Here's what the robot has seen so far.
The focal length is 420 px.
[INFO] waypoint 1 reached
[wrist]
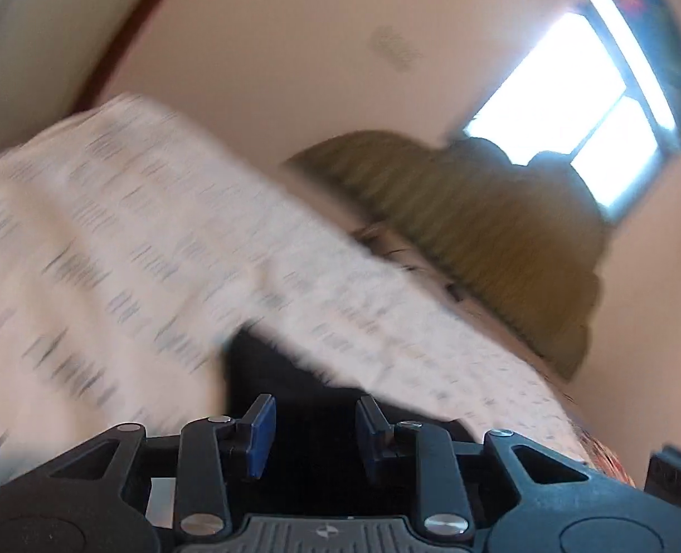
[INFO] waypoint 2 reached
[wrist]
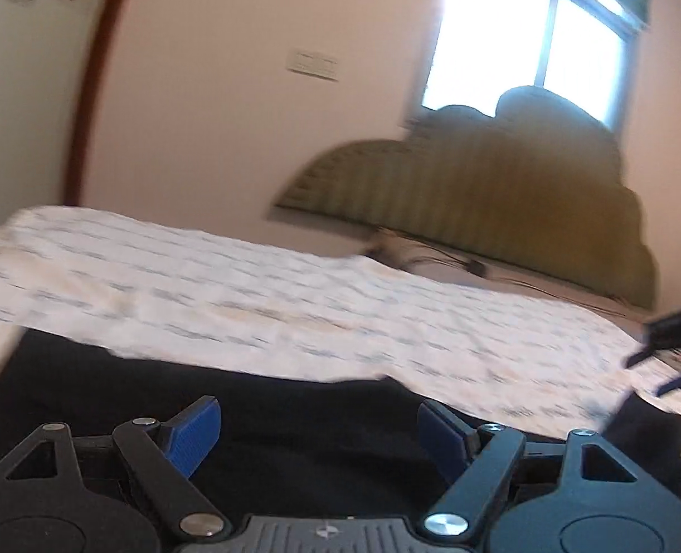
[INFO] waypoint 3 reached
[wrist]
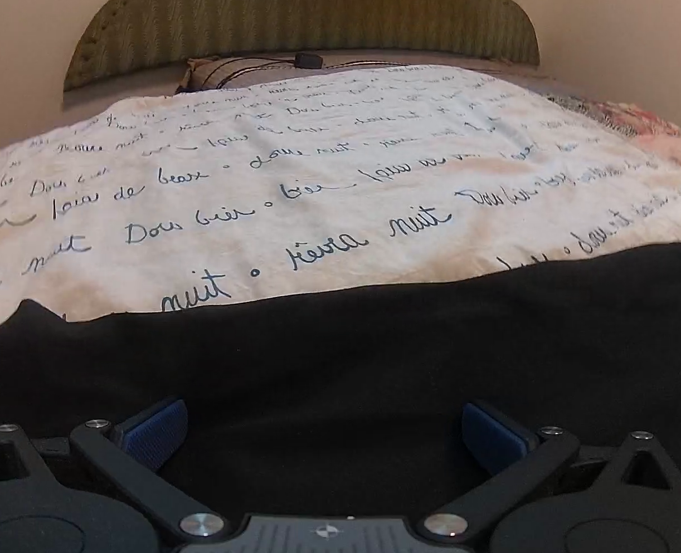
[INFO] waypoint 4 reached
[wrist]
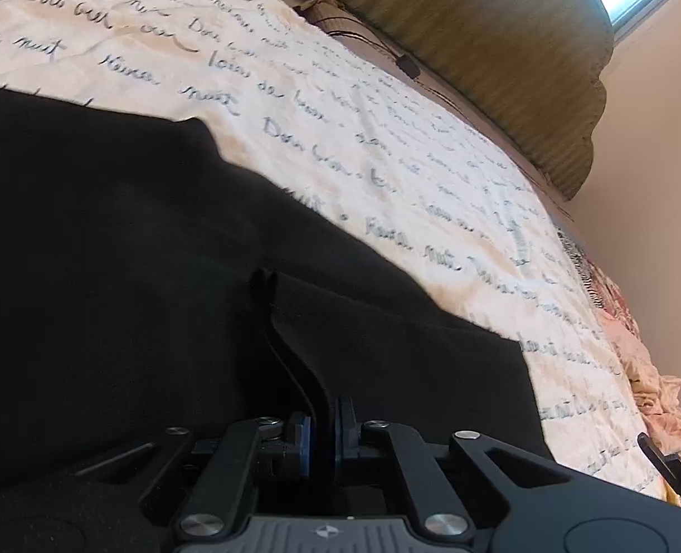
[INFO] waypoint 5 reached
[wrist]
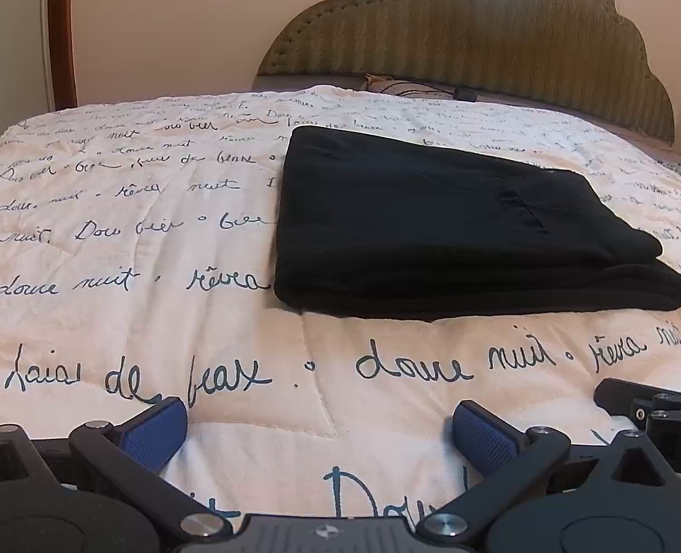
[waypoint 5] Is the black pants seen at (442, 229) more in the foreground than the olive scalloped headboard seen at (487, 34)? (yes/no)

yes

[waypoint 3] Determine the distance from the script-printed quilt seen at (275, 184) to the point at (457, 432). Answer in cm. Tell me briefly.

Approximately 19.2 centimeters.

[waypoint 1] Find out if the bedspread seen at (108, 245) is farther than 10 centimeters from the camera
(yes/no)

yes

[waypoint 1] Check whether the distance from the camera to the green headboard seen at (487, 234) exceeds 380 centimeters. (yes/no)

no

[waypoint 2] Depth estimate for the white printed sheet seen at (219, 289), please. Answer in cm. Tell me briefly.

Somewhere near 46.8 centimeters.

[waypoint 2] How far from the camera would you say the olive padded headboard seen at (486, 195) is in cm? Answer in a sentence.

I'd estimate 152.0 centimeters.

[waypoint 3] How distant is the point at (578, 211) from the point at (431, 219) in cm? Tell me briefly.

Around 13.2 centimeters.

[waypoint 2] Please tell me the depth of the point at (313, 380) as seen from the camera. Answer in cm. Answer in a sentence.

I'd say 34.9 centimeters.

